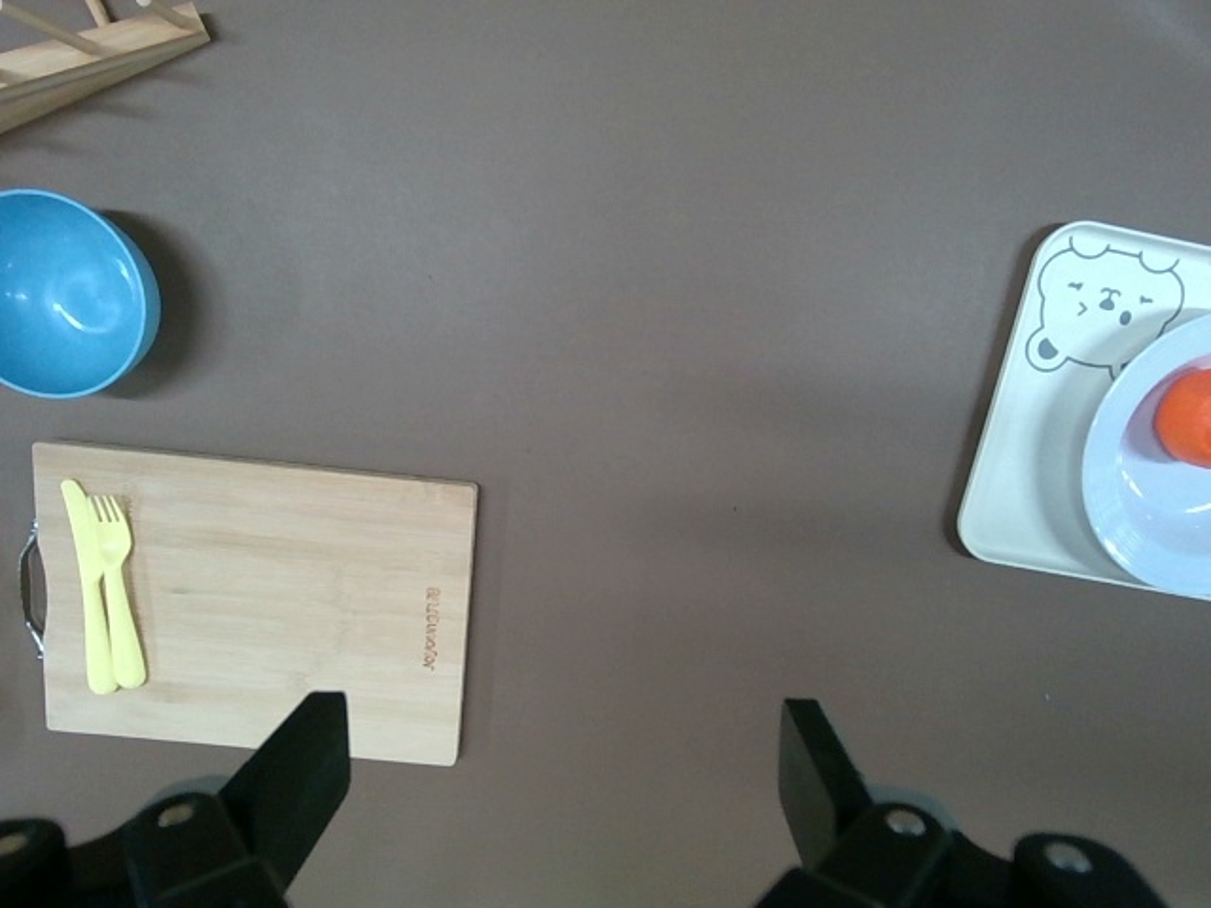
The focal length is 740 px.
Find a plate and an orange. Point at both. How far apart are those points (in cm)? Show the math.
Plate: at (1145, 500), depth: about 58.6 cm
Orange: at (1183, 415), depth: about 53.7 cm
Gap across the image: about 6.6 cm
Depth gap = 58.6 - 53.7 = 4.9 cm
Total distance = sqrt(gap across the image^2 + depth gap^2) = sqrt(6.6^2 + 4.9^2) = 8.2 cm
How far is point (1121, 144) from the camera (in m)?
0.54
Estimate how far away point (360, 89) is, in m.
0.51
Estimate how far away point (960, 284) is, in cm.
55.1
